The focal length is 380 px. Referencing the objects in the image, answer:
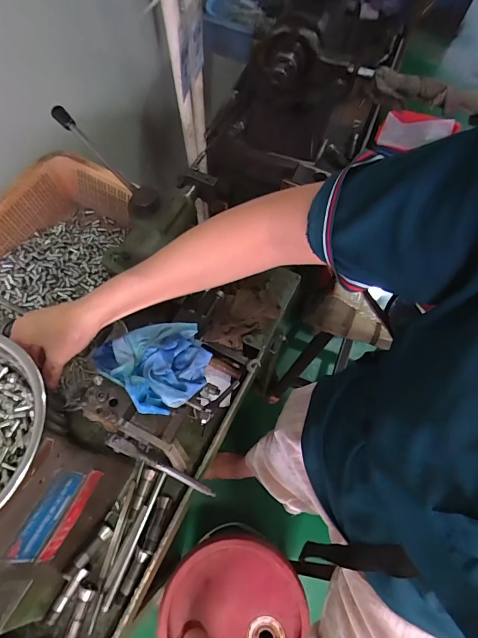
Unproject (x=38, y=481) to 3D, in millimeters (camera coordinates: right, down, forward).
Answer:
(-206, 166, 390)

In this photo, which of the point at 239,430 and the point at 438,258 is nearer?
the point at 438,258

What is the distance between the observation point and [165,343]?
17.90 inches

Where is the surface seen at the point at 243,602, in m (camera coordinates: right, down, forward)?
(0.009, 0.606, 0.811)

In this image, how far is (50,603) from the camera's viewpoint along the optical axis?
0.516m

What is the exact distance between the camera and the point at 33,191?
2.256 ft

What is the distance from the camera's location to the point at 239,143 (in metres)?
0.908

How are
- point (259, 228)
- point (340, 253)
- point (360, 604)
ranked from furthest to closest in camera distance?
1. point (360, 604)
2. point (259, 228)
3. point (340, 253)

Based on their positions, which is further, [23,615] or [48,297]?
[48,297]

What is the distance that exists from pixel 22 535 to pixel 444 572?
0.398 m

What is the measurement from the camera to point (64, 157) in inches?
26.98

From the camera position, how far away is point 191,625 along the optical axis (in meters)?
0.762

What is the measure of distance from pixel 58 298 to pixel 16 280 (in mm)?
76

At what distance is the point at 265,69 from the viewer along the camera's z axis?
25.35 inches

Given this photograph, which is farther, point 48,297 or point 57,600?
point 48,297

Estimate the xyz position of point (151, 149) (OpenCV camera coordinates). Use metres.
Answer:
(-0.305, -0.594, 1.328)

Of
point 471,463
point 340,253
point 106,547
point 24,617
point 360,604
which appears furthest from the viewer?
point 106,547

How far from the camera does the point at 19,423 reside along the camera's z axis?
1.116ft

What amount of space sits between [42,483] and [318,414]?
333 millimetres

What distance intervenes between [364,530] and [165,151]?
1308 millimetres

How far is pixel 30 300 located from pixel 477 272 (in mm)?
653

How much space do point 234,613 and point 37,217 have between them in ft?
2.960

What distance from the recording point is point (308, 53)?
2.176 feet
